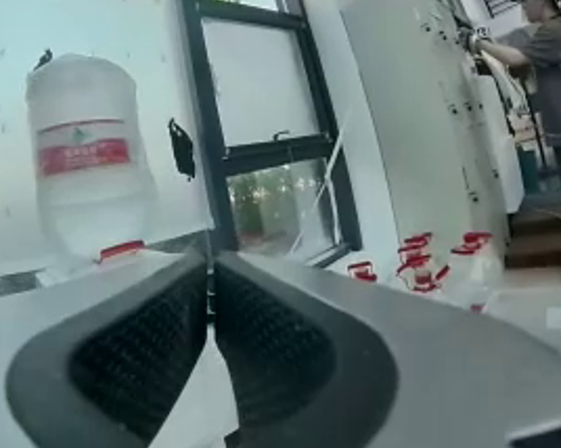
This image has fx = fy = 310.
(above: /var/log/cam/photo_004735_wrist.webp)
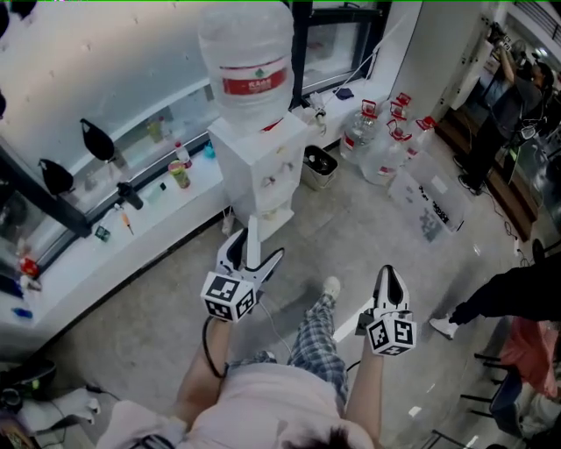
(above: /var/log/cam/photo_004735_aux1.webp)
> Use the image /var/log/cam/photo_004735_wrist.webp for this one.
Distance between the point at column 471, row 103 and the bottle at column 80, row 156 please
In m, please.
2.13 meters
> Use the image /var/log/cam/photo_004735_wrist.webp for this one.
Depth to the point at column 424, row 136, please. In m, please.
1.65 meters
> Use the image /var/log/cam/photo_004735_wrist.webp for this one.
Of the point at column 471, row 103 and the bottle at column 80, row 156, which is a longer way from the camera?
The point at column 471, row 103
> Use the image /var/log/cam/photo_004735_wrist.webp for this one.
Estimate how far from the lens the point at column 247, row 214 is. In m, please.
1.67 meters
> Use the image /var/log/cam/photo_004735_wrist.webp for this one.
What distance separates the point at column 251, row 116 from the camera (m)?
1.59 meters
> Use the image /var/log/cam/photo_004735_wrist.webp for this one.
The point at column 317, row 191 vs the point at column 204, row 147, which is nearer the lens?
The point at column 204, row 147
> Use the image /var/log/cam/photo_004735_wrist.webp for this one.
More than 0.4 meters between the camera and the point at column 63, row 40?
Yep
